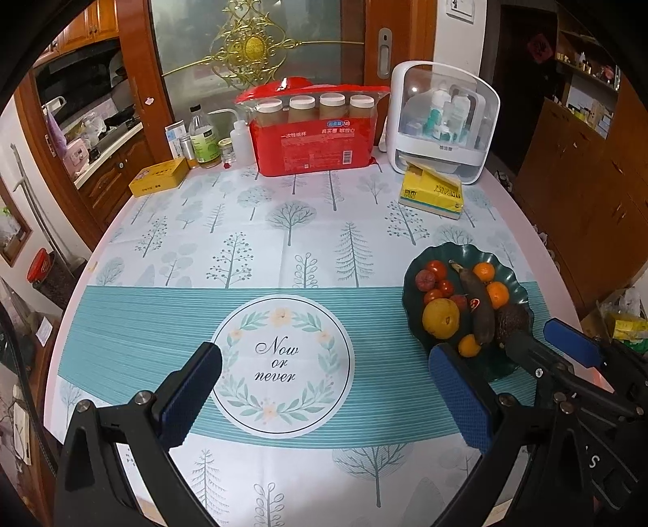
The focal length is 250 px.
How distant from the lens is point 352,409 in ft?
0.881

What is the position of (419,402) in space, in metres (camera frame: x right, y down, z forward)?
(0.122, 0.160, 0.267)

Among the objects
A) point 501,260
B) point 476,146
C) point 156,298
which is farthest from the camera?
point 476,146

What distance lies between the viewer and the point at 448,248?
1.265ft

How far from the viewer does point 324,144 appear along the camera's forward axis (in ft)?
1.660

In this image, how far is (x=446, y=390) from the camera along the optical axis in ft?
0.275

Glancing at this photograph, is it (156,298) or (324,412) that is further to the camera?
(156,298)

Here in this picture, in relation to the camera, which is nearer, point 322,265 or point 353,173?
point 322,265

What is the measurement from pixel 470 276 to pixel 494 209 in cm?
29.7

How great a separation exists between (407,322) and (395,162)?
1.343ft

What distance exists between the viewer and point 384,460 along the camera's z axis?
0.743 ft

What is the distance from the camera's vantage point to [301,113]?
0.438 meters

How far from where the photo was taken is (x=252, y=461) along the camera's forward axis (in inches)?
8.96

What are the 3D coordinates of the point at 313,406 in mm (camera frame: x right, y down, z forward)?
(-11, 160, 273)

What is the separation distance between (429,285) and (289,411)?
255mm

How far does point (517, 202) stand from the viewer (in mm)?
1656

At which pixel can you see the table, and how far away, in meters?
(203, 308), 0.355 meters

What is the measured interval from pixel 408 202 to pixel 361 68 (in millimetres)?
425
